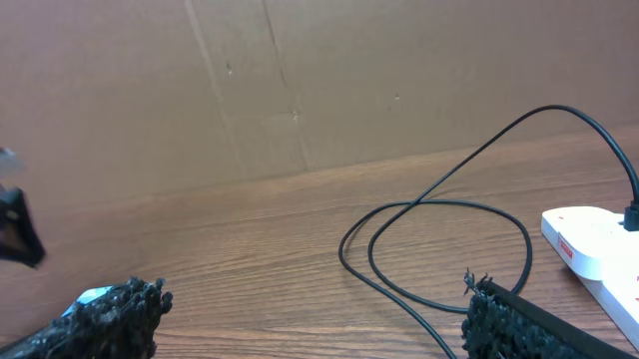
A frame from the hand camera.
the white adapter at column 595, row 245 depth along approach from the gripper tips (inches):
6.1
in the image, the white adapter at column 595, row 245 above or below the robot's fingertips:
above
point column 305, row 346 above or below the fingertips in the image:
below
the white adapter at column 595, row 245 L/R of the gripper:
right
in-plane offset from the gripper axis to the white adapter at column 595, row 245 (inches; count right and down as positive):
9.3, 3.8
